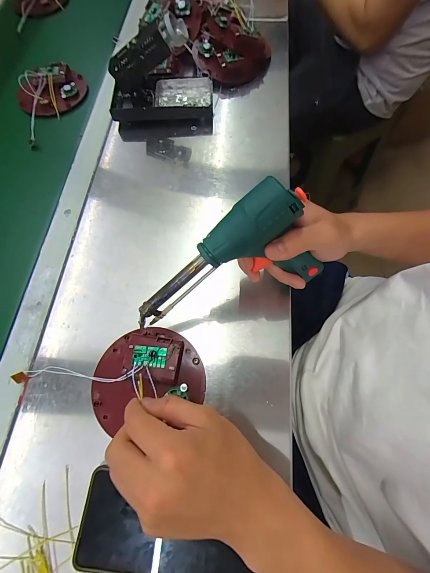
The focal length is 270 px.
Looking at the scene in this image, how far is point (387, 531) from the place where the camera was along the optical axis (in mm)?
277

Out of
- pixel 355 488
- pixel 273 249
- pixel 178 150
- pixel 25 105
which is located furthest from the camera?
pixel 25 105

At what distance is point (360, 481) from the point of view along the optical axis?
303mm

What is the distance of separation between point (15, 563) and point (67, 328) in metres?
0.22

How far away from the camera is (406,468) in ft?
0.73

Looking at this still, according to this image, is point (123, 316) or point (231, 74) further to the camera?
point (231, 74)

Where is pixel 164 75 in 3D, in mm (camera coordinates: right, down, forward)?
(-87, -363, 463)

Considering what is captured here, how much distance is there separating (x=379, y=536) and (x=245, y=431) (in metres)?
0.18

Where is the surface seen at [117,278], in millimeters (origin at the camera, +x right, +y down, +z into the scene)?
(-127, -11, 349)

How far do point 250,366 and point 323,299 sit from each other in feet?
1.32

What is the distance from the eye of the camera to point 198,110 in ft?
1.42

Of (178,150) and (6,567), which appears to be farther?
(178,150)

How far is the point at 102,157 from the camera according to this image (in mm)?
436

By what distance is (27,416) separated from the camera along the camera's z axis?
289 millimetres

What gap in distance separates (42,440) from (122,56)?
515 millimetres

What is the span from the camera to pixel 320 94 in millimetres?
693

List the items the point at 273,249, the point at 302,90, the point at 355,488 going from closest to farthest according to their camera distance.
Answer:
the point at 273,249
the point at 355,488
the point at 302,90

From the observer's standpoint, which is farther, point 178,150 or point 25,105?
point 25,105

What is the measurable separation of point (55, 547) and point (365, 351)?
35.8cm

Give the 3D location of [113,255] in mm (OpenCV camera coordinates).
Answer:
(-136, -41, 359)

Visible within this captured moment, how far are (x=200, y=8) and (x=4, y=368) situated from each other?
0.69 metres

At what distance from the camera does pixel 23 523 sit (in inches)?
10.13

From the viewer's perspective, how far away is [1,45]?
1.835 feet
